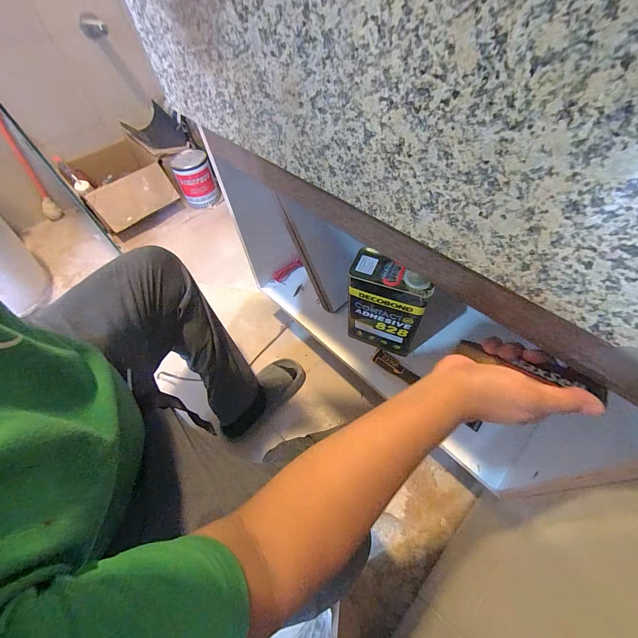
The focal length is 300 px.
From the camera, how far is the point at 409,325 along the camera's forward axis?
63.6 cm

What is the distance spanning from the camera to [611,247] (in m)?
0.18

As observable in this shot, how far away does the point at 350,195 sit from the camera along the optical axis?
0.32 meters

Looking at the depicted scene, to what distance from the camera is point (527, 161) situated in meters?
0.19

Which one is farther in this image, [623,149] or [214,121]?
[214,121]

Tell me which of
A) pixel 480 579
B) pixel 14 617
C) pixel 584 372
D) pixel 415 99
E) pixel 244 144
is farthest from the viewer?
pixel 480 579

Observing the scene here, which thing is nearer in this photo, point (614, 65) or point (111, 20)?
point (614, 65)

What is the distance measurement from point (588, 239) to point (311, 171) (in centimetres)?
26.7

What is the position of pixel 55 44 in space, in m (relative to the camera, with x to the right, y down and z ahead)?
(-1.086, -1.129, 1.238)

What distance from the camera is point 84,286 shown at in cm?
54.4

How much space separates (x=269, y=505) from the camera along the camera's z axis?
0.27 metres

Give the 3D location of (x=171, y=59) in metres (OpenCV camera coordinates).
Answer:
(-0.205, -0.361, 0.418)

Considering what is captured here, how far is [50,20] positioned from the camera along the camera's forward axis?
1.17 metres

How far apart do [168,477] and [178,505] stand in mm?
39

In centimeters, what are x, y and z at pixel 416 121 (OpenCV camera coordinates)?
(7.2, -14.5, 22.0)

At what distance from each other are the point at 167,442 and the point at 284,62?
0.44 m

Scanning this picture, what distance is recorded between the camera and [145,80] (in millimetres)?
1341

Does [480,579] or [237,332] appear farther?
[237,332]

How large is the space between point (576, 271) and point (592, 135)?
0.280 ft

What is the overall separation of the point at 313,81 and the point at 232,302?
0.91 metres

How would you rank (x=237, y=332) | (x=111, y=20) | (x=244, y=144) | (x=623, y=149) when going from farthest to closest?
(x=111, y=20)
(x=237, y=332)
(x=244, y=144)
(x=623, y=149)

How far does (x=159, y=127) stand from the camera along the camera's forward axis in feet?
4.63

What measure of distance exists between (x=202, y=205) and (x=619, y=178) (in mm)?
1559
